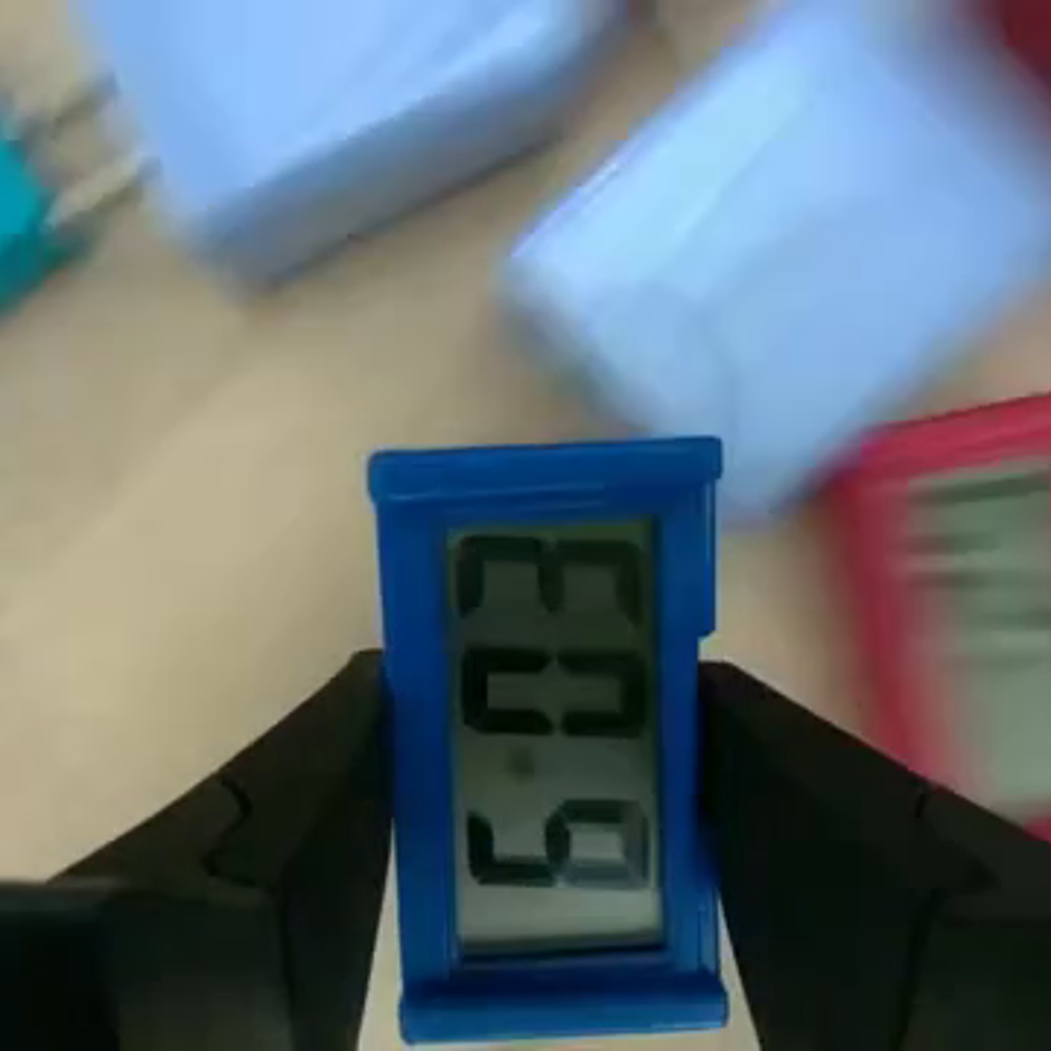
Query: I'm wondering whether the small display at <547, 582> is less wide than 1.5in. Format: JSON
Result: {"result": true}
Query: How long is the small display at <547, 582> (inches)? Format: JSON
Result: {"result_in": 1.6}
Query: Tell me the distance between the camera and the small display at <547, 582>. Answer in inches. Format: JSON
Result: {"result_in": 3.6}
